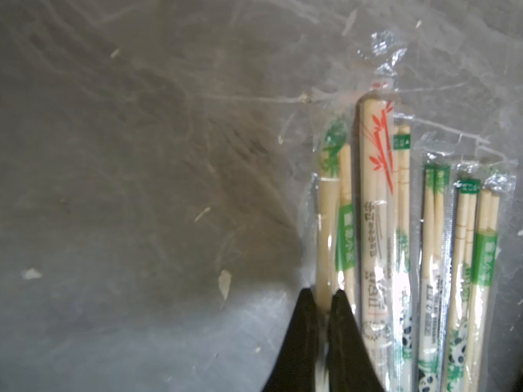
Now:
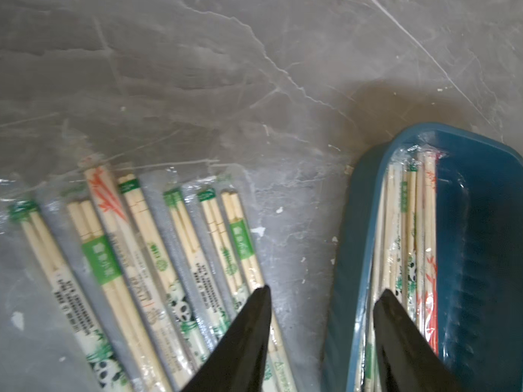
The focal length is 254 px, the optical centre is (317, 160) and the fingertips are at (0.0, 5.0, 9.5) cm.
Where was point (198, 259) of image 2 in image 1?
[439, 269]
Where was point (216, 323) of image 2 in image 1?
[428, 357]
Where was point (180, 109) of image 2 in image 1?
[474, 53]
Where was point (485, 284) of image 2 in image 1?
out of view
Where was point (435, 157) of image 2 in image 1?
out of view
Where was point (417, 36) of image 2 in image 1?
out of view
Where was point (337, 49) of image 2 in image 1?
out of view
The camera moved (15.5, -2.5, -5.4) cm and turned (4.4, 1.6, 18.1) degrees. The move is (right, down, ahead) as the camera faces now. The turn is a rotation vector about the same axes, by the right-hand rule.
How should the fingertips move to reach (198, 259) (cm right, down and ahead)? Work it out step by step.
In image 1: (439, 269)
Lens distortion: small
With the camera's turn undone = (439, 269) rotated by (-4.4, -1.6, -18.1) degrees = (465, 247)
Disparity in x = 465 − 198 = 267 px
Pixels from centre = 465 − 317 = 148 px
Depth = (focal length × move right − pixels from centre × move ahead) / disparity = (254 × 15.5 − 148 × (-5.4)) / 267 = (3937 − (-799.2)) / 267 = 4736.2 / 267 = 17.7 cm
Right of the camera ≈ -8.4 cm
Down from the camera ≈ 6.5 cm
From the fingertips = (right, down, depth) − fingertips = (-8.4, 6.5, 17.7) − (0.0, 5.0, 9.5) = (-8.4, 1.5, 8.2) cm
If I closed now, would that point be between the fingertips? no
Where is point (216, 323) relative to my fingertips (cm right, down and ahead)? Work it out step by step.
In image 1: (428, 357)
Lens distortion: small
With the camera's turn undone = (428, 357) rotated by (-4.4, -1.6, -18.1) degrees = (487, 340)
Disparity in x = 487 − 216 = 271 px
Pixels from centre = 487 − 317 = 170 px
Depth = (focal length × move right − pixels from centre × move ahead) / disparity = (254 × 15.5 − 170 × (-5.4)) / 271 = (3937 − (-918)) / 271 = 4855 / 271 = 17.9 cm
Right of the camera ≈ -7.1 cm
Down from the camera ≈ 10.8 cm
From the fingertips = (right, down, depth) − fingertips = (-7.1, 10.8, 17.9) − (0.0, 5.0, 9.5) = (-7.1, 5.8, 8.4) cm
If I closed now, would that point be between the fingertips? no
